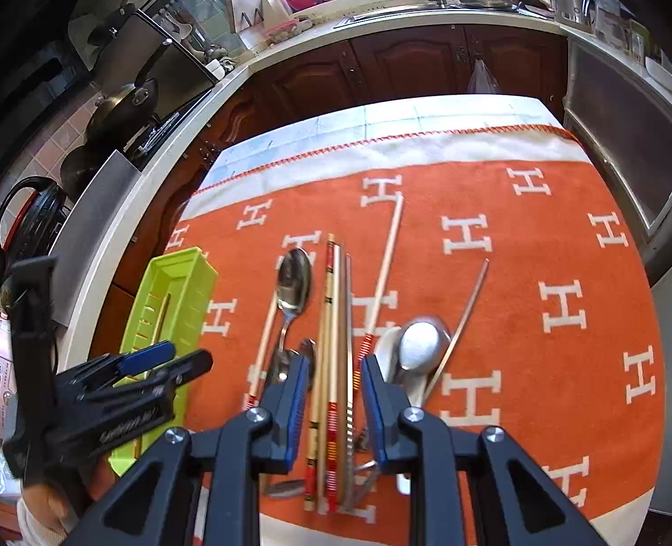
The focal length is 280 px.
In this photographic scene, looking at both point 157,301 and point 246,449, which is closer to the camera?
point 246,449

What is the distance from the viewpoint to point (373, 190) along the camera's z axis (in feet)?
0.99

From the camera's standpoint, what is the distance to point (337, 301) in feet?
0.79

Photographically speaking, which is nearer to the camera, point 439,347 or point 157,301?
point 439,347

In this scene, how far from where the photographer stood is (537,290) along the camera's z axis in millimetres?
185

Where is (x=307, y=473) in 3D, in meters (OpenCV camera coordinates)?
(-0.022, 0.154, 0.168)

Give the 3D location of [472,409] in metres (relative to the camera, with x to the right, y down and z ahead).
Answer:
(0.100, 0.097, 0.163)

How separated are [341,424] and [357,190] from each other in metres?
0.25

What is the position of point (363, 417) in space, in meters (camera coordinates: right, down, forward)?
(0.022, 0.110, 0.188)

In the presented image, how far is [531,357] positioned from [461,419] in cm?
7.3

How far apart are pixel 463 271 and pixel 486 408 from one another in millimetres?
116

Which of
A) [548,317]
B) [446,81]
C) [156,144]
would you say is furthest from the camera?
[446,81]

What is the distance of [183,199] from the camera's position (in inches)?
20.96

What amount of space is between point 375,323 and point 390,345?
27 mm

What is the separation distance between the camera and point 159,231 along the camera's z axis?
0.47 meters

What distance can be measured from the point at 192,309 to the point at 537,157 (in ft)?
1.49

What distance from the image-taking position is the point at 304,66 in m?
0.72

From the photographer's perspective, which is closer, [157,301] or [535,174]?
[535,174]

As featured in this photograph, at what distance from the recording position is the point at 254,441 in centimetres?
6.5

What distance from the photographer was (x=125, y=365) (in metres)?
0.17

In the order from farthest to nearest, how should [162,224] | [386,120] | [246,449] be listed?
[162,224], [386,120], [246,449]

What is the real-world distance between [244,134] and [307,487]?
86.7 centimetres

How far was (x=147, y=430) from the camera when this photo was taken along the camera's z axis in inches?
4.02
